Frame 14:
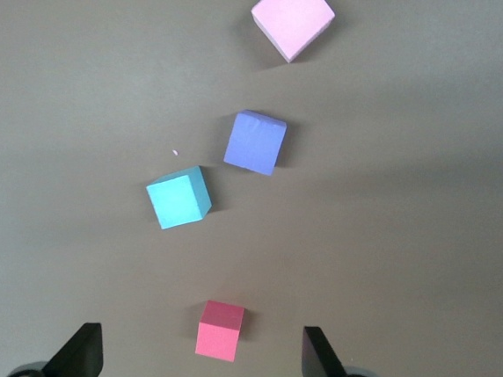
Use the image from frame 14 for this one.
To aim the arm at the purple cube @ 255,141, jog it 4.6cm to the right and 12.6cm up.
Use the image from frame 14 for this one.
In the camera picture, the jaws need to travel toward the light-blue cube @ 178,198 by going up.
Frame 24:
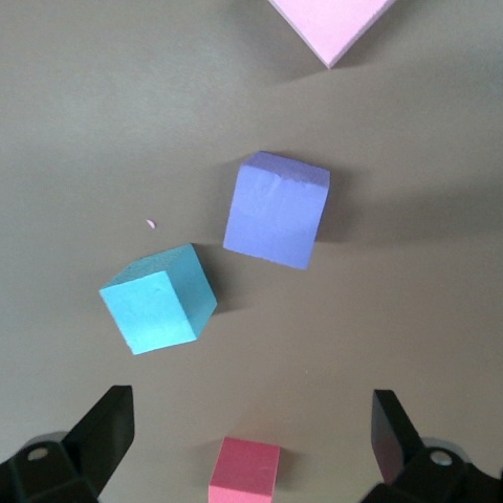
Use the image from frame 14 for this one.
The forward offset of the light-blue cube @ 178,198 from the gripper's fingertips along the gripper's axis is 27.8cm.
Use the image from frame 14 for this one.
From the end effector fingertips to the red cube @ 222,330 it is 35.3cm.
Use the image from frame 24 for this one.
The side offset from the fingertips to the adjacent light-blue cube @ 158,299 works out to 8.0cm to the left.
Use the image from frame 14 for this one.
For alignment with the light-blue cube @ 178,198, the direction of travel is left.
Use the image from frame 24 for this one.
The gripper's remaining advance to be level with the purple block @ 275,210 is 11.0cm.
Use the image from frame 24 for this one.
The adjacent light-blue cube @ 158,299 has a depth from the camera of 30.5cm.
